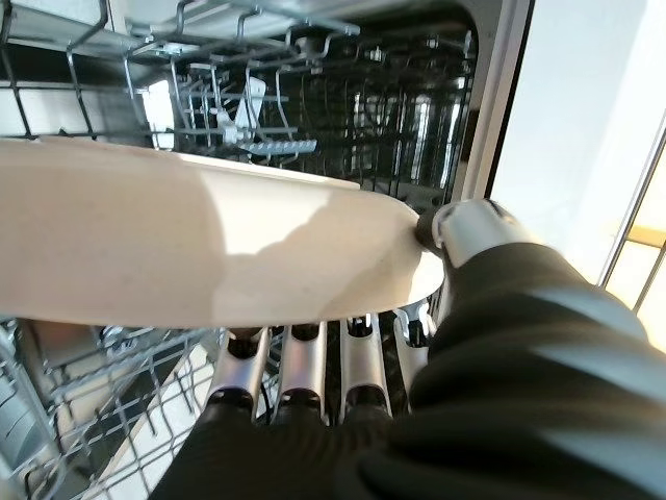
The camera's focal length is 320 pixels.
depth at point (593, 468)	4 cm.
